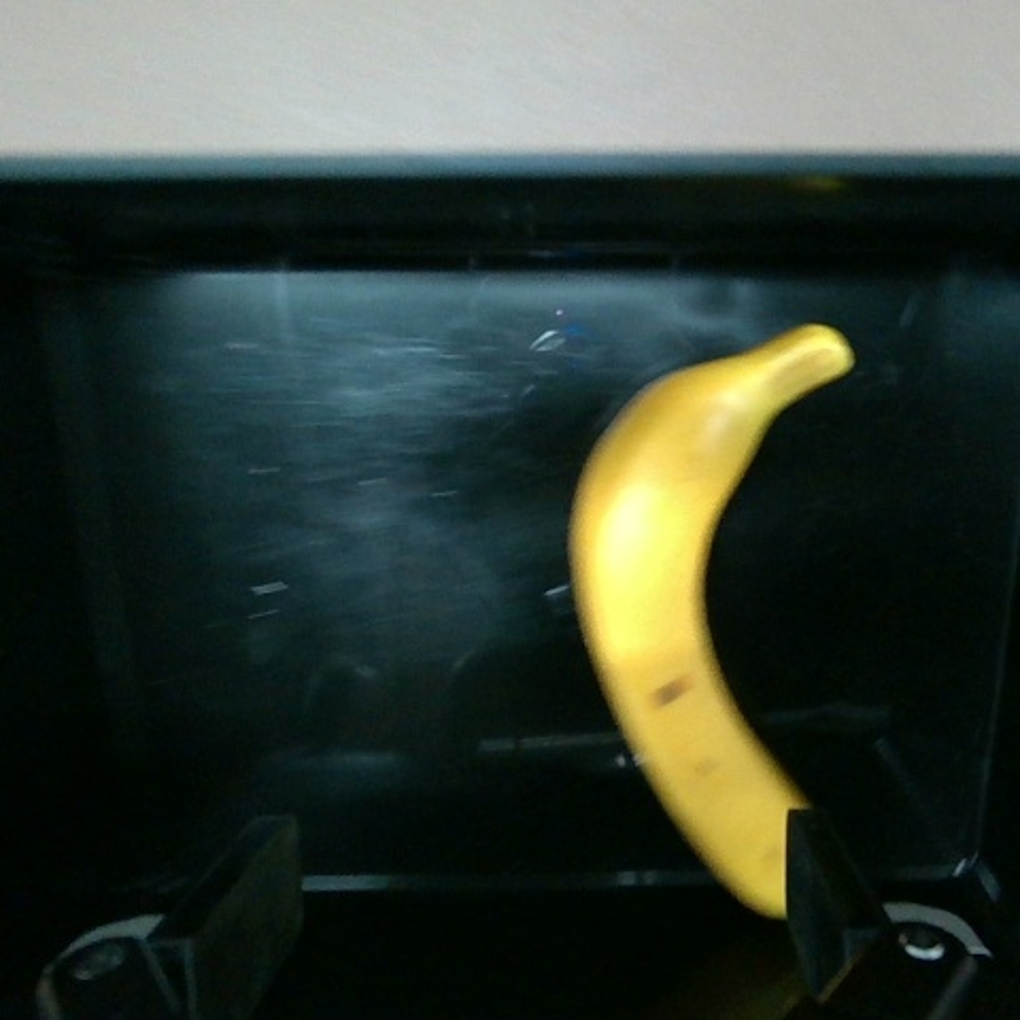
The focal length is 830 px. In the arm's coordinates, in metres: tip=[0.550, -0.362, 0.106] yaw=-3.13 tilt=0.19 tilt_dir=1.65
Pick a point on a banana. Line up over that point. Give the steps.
Banana: at (661, 477)
Where the gripper would land: (563, 617)
Offset right in the image ≈ 0.030 m
Offset up in the image ≈ 0.055 m
Image right, in the arm's axes = (cos(yaw), sin(yaw)) = (cos(-3.13), sin(-3.13)) = (-1.000, -0.012)
Image up, in the arm's axes = (-sin(yaw), cos(yaw)) = (0.012, -1.000)
Move = offset right × image right + offset up × image up = 0.030 × (-1.000, -0.012) + 0.055 × (0.012, -1.000) = (-0.029, -0.055) m
New position = tip + move = (0.550, -0.362) + (-0.029, -0.055) = (0.521, -0.417) m
Distance to move = √((-0.029)² + (-0.055)²) = 0.062 m
Lined up before moving (within 0.02 m)? 0.062 ≥ 0.02, so no
